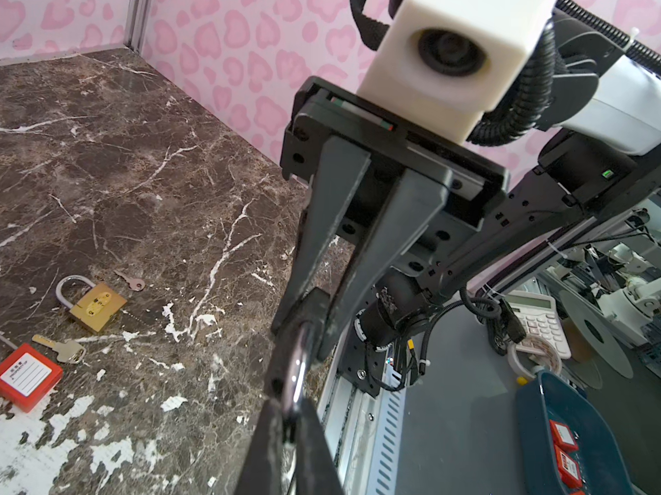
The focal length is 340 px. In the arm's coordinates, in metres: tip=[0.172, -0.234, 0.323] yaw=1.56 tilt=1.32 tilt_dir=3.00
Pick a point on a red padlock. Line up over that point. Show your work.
Red padlock: pixel (25, 375)
Spot straight below the gripper: below the picture
Error right in the picture ≈ -0.117 m
Error up in the picture ≈ 0.112 m
Picture right, in the arm's axes = (cos(yaw), sin(yaw)) = (cos(1.56), sin(1.56)) = (0.011, 1.000)
Picture up, in the arm's axes = (-sin(yaw), cos(yaw)) = (-1.000, 0.011)
Move = error right * picture right + error up * picture up = -0.117 * (0.011, 1.000) + 0.112 * (-1.000, 0.011) = (-0.113, -0.116) m
Target = tip + move = (0.172, -0.234) + (-0.113, -0.116) = (0.059, -0.350) m
Distance to move = sqrt((-0.113)^2 + (-0.116)^2) = 0.162 m
Lined up before moving (within 0.02 m)? 0.162 >= 0.02, so no
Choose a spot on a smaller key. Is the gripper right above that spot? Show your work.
Smaller key: pixel (132, 280)
Spot straight below the gripper: below the picture
Error right in the picture ≈ -0.060 m
Error up in the picture ≈ 0.248 m
Picture right, in the arm's axes = (cos(yaw), sin(yaw)) = (cos(1.56), sin(1.56)) = (0.011, 1.000)
Picture up, in the arm's axes = (-sin(yaw), cos(yaw)) = (-1.000, 0.011)
Move = error right * picture right + error up * picture up = -0.060 * (0.011, 1.000) + 0.248 * (-1.000, 0.011) = (-0.249, -0.057) m
Target = tip + move = (0.172, -0.234) + (-0.249, -0.057) = (-0.077, -0.291) m
Distance to move = sqrt((-0.249)^2 + (-0.057)^2) = 0.255 m
Lined up (within 0.02 m)? 0.255 >= 0.02, so no
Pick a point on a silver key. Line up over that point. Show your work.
Silver key: pixel (61, 348)
Spot straight below the gripper: below the picture
Error right in the picture ≈ -0.102 m
Error up in the picture ≈ 0.149 m
Picture right, in the arm's axes = (cos(yaw), sin(yaw)) = (cos(1.56), sin(1.56)) = (0.011, 1.000)
Picture up, in the arm's axes = (-sin(yaw), cos(yaw)) = (-1.000, 0.011)
Move = error right * picture right + error up * picture up = -0.102 * (0.011, 1.000) + 0.149 * (-1.000, 0.011) = (-0.150, -0.100) m
Target = tip + move = (0.172, -0.234) + (-0.150, -0.100) = (0.022, -0.334) m
Distance to move = sqrt((-0.150)^2 + (-0.100)^2) = 0.180 m
Lined up before moving (within 0.02 m)? 0.180 >= 0.02, so no
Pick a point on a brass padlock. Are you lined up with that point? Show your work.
Brass padlock: pixel (98, 307)
Spot straight below the gripper: below the picture
Error right in the picture ≈ -0.082 m
Error up in the picture ≈ 0.194 m
Picture right, in the arm's axes = (cos(yaw), sin(yaw)) = (cos(1.56), sin(1.56)) = (0.011, 1.000)
Picture up, in the arm's axes = (-sin(yaw), cos(yaw)) = (-1.000, 0.011)
Move = error right * picture right + error up * picture up = -0.082 * (0.011, 1.000) + 0.194 * (-1.000, 0.011) = (-0.195, -0.080) m
Target = tip + move = (0.172, -0.234) + (-0.195, -0.080) = (-0.023, -0.314) m
Distance to move = sqrt((-0.195)^2 + (-0.080)^2) = 0.211 m
Lined up (within 0.02 m)? 0.211 >= 0.02, so no
